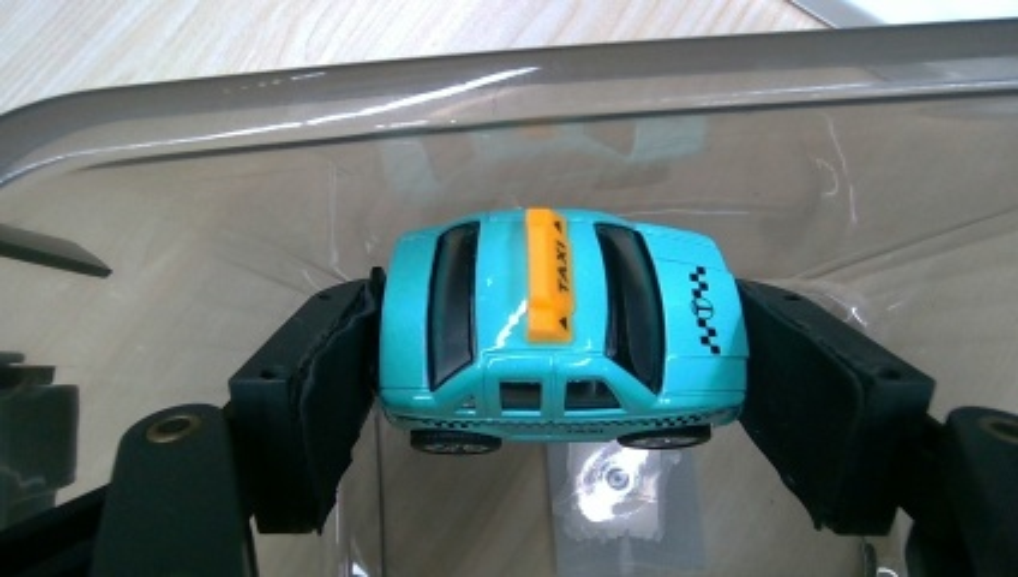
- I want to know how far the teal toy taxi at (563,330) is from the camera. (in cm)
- Around 7.5 cm.
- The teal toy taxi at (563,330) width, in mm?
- That'd be about 36 mm.
